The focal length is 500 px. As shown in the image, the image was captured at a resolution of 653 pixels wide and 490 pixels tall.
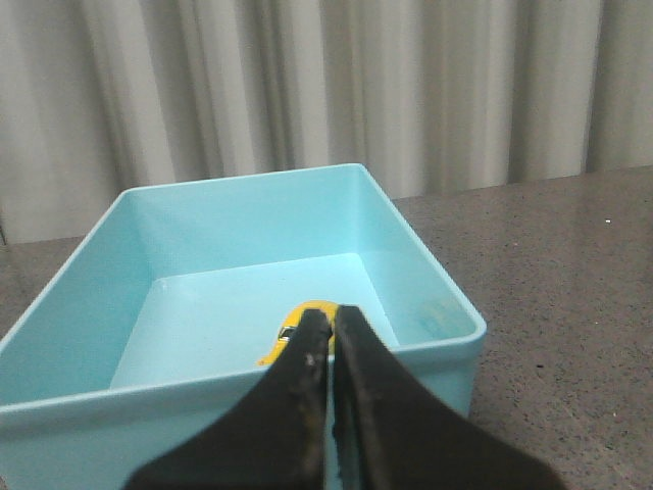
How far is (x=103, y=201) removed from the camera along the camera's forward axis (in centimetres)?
67.0

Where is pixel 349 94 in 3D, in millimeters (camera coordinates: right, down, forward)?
(31, -180, 697)

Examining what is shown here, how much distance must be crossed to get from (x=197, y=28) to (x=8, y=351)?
49.6 centimetres

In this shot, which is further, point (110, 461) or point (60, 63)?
point (60, 63)

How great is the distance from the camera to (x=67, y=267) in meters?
0.34

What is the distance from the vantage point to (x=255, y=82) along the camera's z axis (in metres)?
0.65

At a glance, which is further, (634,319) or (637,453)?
(634,319)

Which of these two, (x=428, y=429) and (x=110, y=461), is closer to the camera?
(x=428, y=429)

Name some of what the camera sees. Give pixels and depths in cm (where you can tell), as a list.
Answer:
- yellow beetle (298,310)
- blue box (256,218): 52.2 cm

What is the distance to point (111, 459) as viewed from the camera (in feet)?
0.77

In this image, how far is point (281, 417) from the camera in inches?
2.65

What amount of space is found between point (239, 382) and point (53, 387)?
144 millimetres

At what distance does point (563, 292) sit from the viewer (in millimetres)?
462

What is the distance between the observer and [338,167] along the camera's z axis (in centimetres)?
51.5

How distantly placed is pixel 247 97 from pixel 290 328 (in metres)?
0.38

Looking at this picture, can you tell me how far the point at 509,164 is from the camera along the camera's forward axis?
2.431 ft

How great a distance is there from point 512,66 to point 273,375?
0.70 meters

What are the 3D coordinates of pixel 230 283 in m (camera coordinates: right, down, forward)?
(-0.099, 0.059, 0.510)
